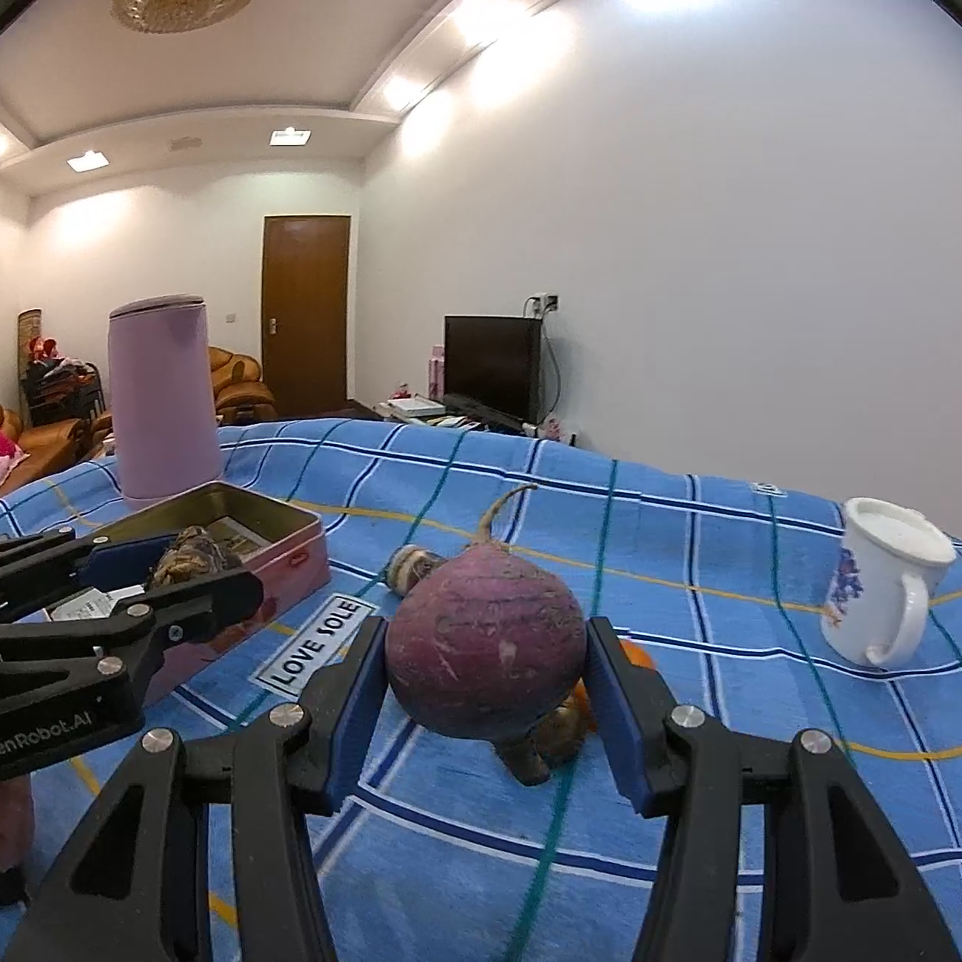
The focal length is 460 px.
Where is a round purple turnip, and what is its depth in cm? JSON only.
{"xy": [486, 652], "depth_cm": 9.0}
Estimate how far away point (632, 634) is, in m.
0.270
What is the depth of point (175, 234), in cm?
289.6
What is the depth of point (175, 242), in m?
2.929
